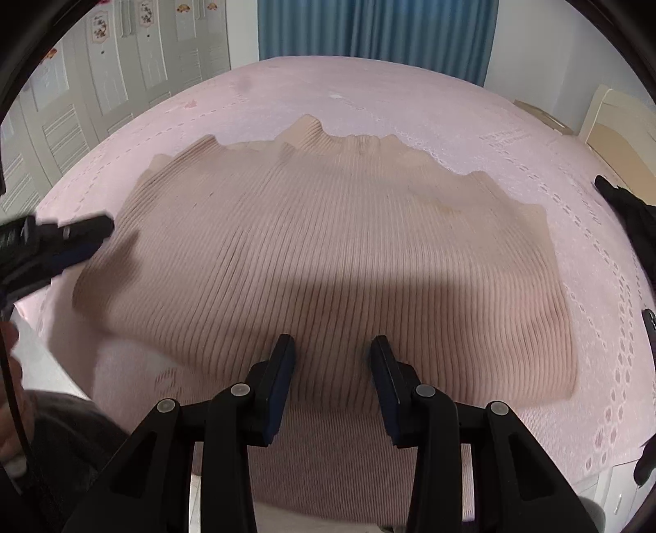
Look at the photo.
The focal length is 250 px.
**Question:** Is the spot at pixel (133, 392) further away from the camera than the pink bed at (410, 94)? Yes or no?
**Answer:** No

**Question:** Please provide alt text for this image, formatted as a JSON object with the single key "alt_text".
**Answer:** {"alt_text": "A ribbed beige-pink knit garment lies on a pale pink patterned cover, with black gripper jaws in the foreground."}

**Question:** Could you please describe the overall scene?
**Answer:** A ribbed, beige-pink knitted item is spread over a pale pink patterned cover, with black gripper jaws reaching in from the bottom of the view. Blue curtains hang in the background beside pale, panelled doors with small decorative motifs. Further black equipment and part of a person's hand are visible at the left edge.

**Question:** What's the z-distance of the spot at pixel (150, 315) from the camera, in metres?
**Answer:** 0.126 metres

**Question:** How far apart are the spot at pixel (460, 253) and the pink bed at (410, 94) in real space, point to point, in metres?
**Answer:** 0.566 metres

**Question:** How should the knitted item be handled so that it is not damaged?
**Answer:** It should be gripped gently by a gathered fold of fabric and lifted slowly, so that the ribbed knit is not stretched or snagged.

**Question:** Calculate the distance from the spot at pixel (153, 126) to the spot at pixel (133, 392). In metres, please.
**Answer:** 0.552 metres

